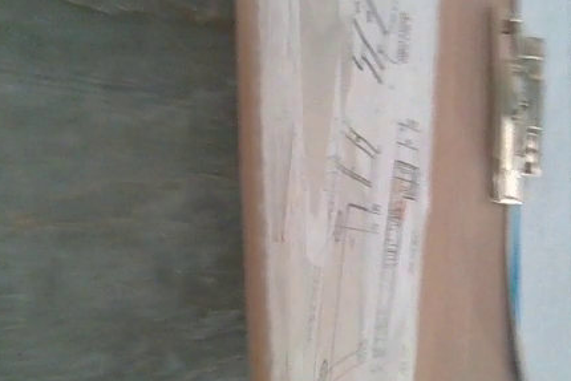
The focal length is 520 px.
<question>Give me the direct distance from the metal clip at pixel [517, 108] to the printed white sheet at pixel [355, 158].</question>
<answer>Around 9.1 cm.</answer>
<question>Along its longest axis, how long is the metal clip?</question>
<answer>I'd say 9.5 cm.</answer>
<question>What's the camera depth reading for the metal clip?</question>
<answer>Around 25.5 cm.</answer>
